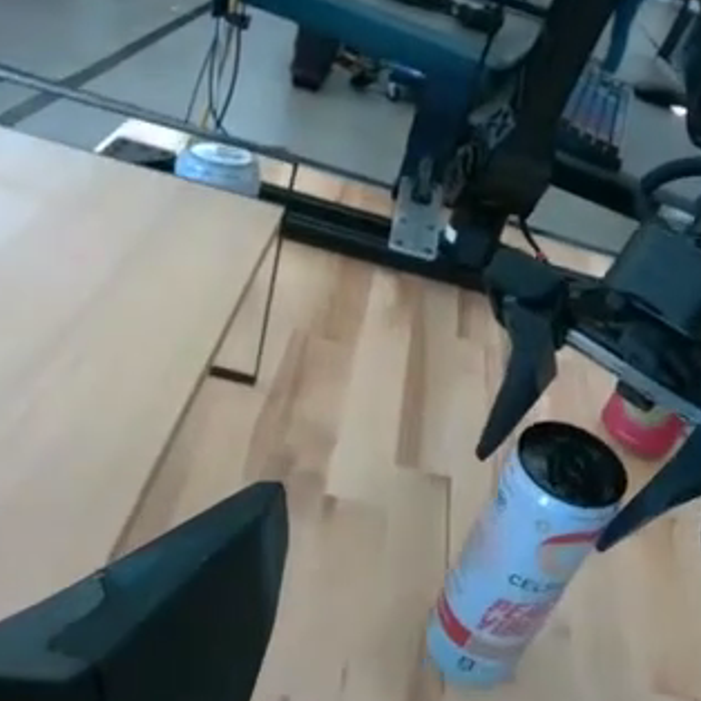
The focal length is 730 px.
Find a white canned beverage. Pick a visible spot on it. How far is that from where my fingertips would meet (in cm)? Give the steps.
Where the fingertips would meet: at (499, 516), depth ≈ 11.0 cm
White canned beverage: at (527, 548), depth ≈ 34.0 cm
Ahead = object depth - fingertip depth = 34.0 - 11.0 = 23.0 cm
Right of the fingertips ≈ 3.5 cm
Down from the fingertips ≈ 5.5 cm
Straight-line distance = sqrt(ahead^2 + right^2 + down^2) = sqrt(23.0^2 + 3.5^2 + 5.5^2) = 23.9 cm
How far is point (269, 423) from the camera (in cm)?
52.6
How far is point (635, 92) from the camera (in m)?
1.37
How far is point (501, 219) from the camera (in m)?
0.73
